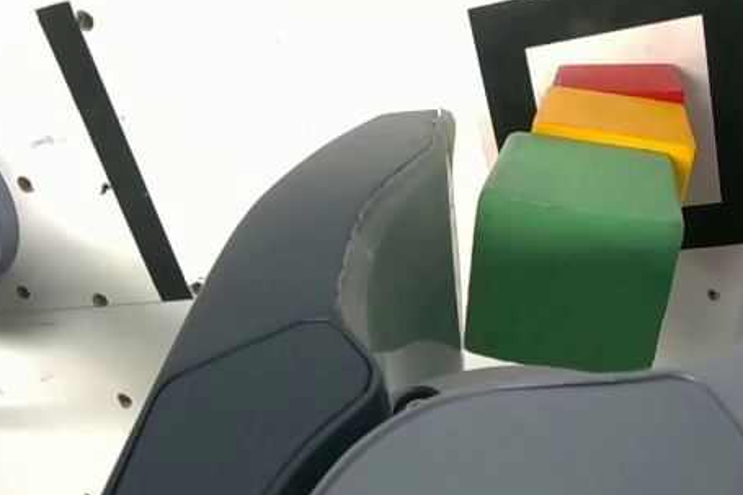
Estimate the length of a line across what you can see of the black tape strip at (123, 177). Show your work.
Physical span ≈ 14.8 cm
Edges: (52, 7), (175, 299)
Span in the image = √((175 - 52)² + (299 - 7)²) = 317 px
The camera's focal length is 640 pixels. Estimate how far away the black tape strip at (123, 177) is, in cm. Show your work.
Distance from the camera = focal length × physical span / span in the image = 640 × 14.8 / 317 = 29.9 cm
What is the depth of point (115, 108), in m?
0.289
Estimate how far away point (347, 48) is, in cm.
25.1
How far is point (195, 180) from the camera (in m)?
0.293
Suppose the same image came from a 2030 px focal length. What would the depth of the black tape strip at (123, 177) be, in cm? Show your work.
Distance from the camera = focal length × physical span / span in the image = 2030 × 14.8 / 317 = 94.8 cm
